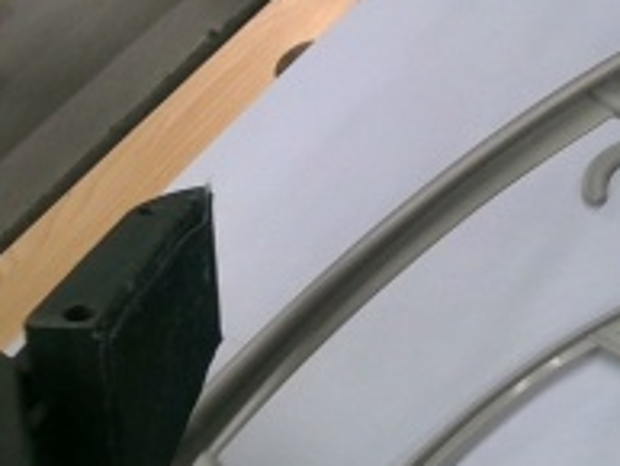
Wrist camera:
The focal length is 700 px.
Point 412,374 lies at roughly 12.9in from the camera.
Comparing how far point 544,448 and point 149,162 are from the camera, the nearer is point 544,448.
From the viewpoint of this photo, point 460,326 is 13.1in away.
Measured in 3D, the distance from point 149,162 to point 544,448 is 13.3in.
The picture puts point 583,412 at a depth of 11.5in.
Seen from the camera, of point 550,339 and point 203,91 the further one is point 203,91.
